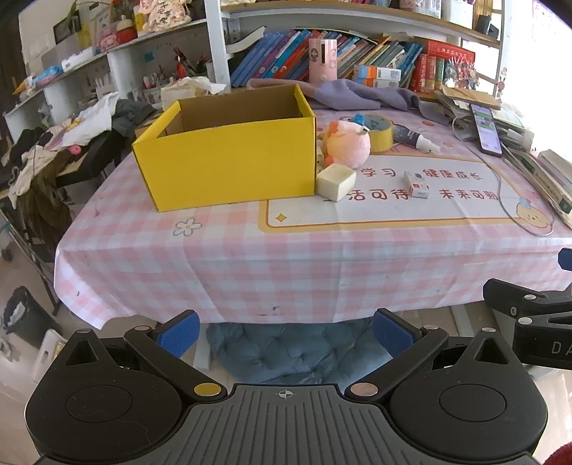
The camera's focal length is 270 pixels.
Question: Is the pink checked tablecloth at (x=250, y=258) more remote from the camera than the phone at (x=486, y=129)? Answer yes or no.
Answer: No.

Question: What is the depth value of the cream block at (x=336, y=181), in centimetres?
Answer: 34.6 cm.

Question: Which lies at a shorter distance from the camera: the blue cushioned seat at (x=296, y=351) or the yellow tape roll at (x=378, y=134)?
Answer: The yellow tape roll.

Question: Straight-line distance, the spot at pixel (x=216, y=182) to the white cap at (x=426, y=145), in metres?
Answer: 0.412 m.

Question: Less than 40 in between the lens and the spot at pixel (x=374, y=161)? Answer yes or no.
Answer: Yes.

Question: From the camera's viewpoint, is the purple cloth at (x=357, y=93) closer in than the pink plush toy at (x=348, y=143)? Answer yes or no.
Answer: No.

